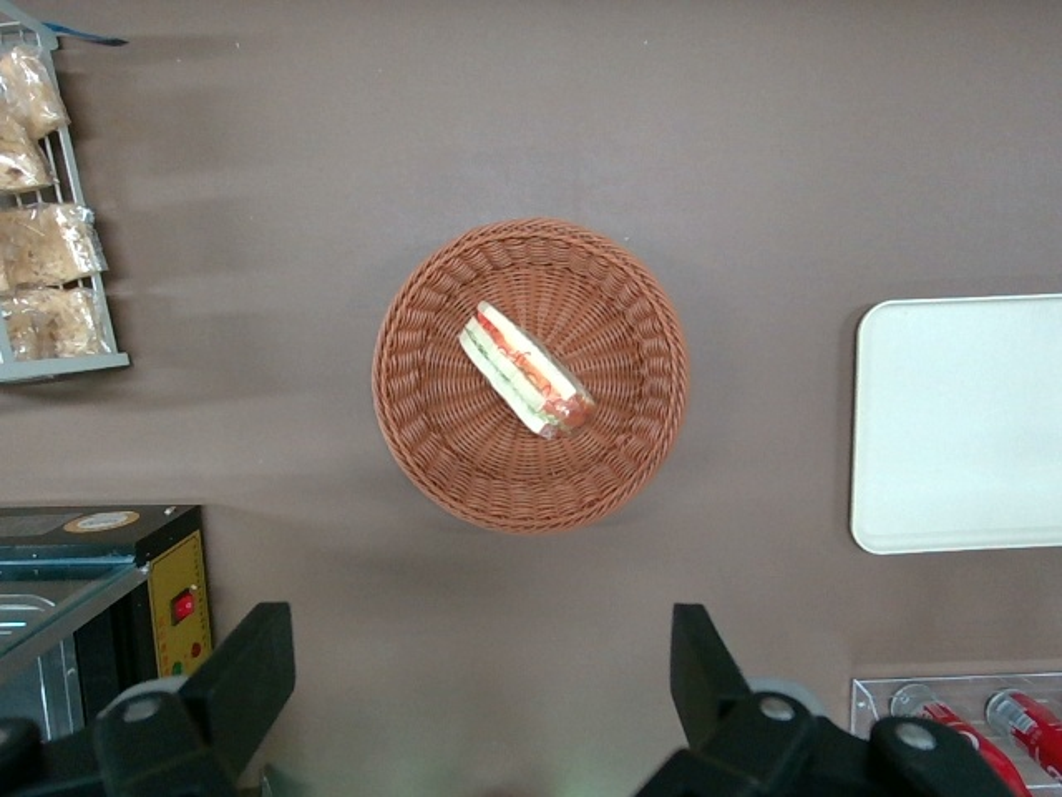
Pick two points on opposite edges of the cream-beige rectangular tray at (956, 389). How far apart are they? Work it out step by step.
True size ≈ 25.5 cm
Edges: (956, 299), (956, 548)
Size in pixels = 548 − 299 = 249 px
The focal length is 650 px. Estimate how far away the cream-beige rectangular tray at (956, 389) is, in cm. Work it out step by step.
Distance from the camera = focal length × true size / size in pixels = 650 × 25.5 / 249 = 66.6 cm
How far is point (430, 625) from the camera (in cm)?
66.5
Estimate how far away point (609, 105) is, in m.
0.594
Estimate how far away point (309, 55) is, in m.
0.581
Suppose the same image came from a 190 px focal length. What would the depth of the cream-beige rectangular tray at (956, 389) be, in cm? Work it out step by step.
Distance from the camera = focal length × true size / size in pixels = 190 × 25.5 / 249 = 19.5 cm
